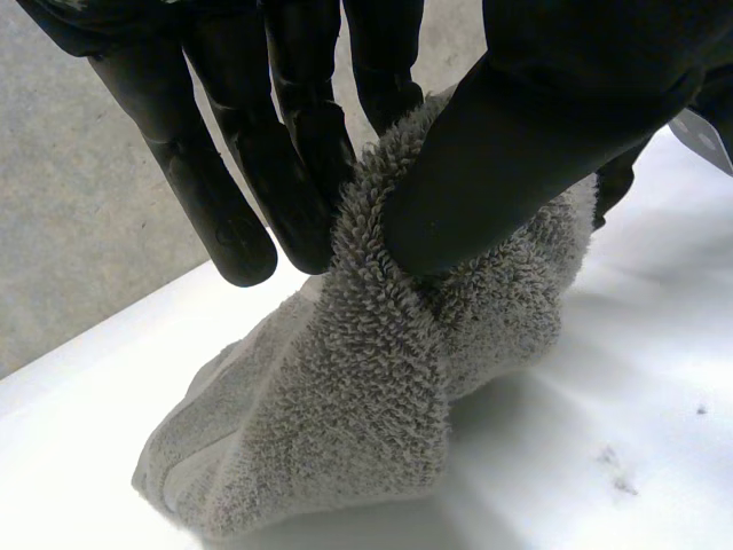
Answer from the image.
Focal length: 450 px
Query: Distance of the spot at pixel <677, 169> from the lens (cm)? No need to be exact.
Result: 40 centimetres
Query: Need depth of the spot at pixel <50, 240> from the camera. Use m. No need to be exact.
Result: 0.66 metres
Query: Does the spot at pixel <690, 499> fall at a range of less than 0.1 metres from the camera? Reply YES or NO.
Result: NO
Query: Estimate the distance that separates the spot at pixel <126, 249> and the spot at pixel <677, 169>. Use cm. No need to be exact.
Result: 73 centimetres
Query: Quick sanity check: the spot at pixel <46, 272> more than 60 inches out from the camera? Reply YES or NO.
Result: NO
